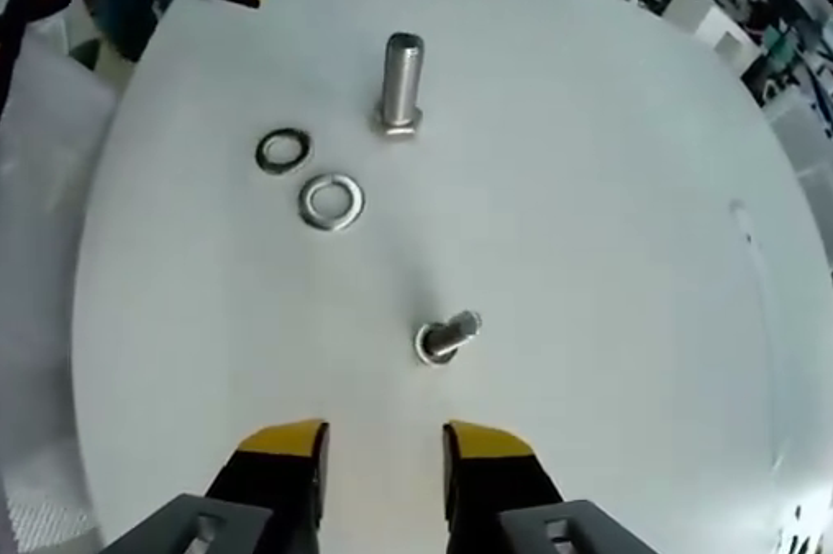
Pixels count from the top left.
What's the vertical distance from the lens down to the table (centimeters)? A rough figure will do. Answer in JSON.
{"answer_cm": 16}
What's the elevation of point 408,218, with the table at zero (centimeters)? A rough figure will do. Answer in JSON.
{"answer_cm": 0}
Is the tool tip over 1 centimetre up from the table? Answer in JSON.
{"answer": true}
